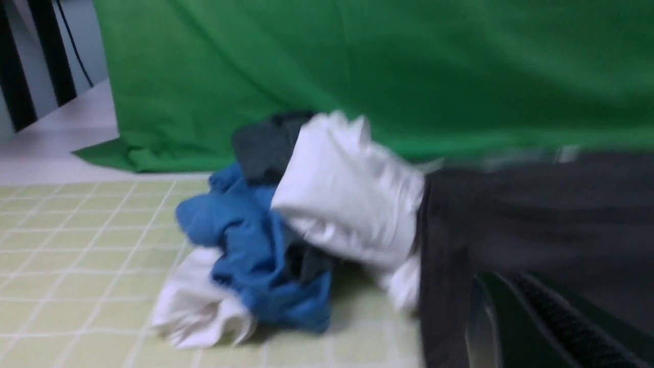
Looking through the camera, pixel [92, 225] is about 49.3 cm away.
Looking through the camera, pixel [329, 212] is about 36.3 cm away.
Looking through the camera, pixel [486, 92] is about 62.9 cm away.
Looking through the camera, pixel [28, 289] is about 39.5 cm away.
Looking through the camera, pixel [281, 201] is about 35.5 cm away.
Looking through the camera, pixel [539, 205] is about 50.5 cm away.
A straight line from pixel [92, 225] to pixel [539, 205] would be 48.2 cm long.
